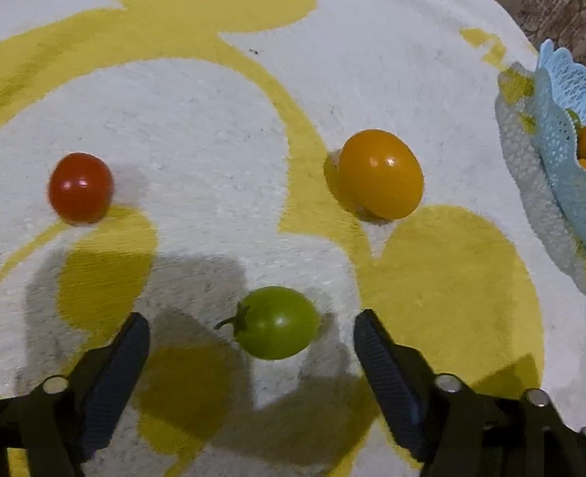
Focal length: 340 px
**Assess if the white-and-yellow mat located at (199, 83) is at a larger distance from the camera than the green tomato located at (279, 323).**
Yep.

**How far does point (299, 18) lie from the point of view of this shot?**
18.9 cm.

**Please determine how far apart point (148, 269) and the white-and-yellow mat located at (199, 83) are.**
9.7 cm.

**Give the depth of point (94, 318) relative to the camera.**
11.5 cm.

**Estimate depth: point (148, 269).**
12.7 cm.

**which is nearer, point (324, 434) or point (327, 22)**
Point (324, 434).

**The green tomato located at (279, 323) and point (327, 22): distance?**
19.4 cm.

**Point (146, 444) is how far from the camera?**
10.6 cm.

